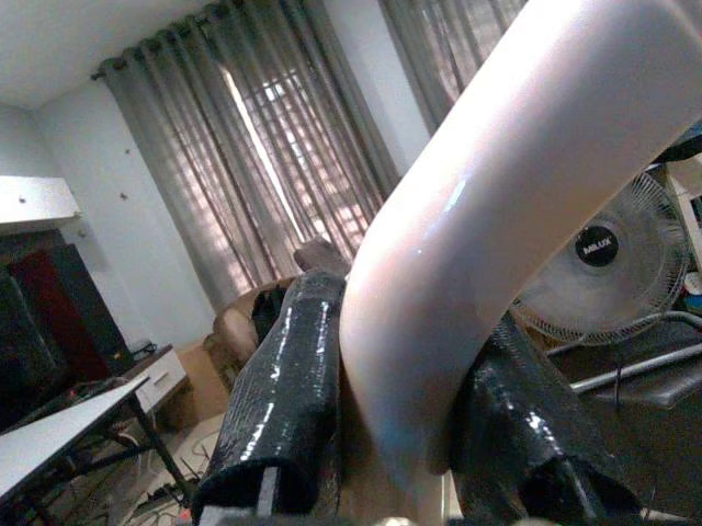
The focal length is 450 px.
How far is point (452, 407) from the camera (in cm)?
6.6
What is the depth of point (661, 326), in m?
1.10
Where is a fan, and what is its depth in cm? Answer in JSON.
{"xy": [599, 273], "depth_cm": 100.2}
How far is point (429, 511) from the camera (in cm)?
6.9
